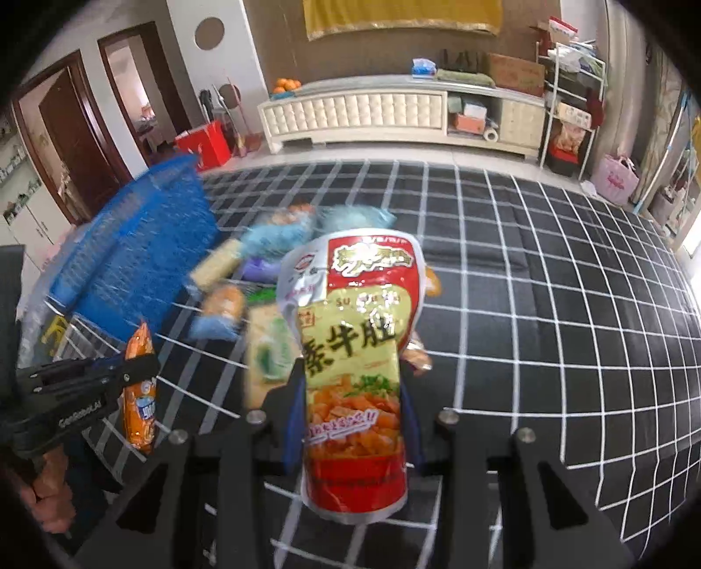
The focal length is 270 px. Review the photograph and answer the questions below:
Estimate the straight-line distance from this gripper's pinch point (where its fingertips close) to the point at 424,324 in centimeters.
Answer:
12.6

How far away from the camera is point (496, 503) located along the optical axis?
0.136m

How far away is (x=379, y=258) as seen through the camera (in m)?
0.122

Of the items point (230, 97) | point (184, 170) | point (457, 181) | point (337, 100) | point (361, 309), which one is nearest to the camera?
point (361, 309)

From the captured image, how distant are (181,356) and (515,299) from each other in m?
0.358

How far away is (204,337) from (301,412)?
7.77 inches

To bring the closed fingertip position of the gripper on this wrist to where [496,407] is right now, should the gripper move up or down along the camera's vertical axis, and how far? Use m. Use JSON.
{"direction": "down", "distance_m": 0.052}

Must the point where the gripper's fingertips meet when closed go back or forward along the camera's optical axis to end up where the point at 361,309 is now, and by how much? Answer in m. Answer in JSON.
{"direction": "back", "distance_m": 0.020}

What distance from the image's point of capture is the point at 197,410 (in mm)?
211

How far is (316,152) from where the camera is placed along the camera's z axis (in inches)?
56.30

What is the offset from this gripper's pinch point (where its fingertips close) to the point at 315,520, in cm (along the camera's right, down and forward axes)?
(-2.9, 13.1, 2.0)

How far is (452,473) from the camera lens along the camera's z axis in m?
0.052

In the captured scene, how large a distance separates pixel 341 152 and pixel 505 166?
0.916 m

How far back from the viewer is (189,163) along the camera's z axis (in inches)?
9.93

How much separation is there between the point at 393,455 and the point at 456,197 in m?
0.351

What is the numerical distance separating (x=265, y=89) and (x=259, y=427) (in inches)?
84.71

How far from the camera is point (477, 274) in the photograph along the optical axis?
261mm

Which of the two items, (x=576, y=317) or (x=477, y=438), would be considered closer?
(x=477, y=438)

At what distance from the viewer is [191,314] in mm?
279

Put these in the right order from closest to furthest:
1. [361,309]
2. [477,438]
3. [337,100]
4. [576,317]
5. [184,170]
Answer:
1. [477,438]
2. [361,309]
3. [576,317]
4. [184,170]
5. [337,100]

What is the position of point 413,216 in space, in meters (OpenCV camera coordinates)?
(0.079, -0.105, 0.327)

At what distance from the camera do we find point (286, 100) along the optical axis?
1.229 m

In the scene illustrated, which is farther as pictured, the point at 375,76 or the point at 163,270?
the point at 375,76

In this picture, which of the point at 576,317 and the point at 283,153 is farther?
the point at 283,153

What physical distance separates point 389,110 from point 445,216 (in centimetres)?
126.0

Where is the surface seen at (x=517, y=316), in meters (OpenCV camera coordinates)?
(0.161, 0.018, 0.226)

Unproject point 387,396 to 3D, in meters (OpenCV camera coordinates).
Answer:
(0.013, 0.037, 0.095)
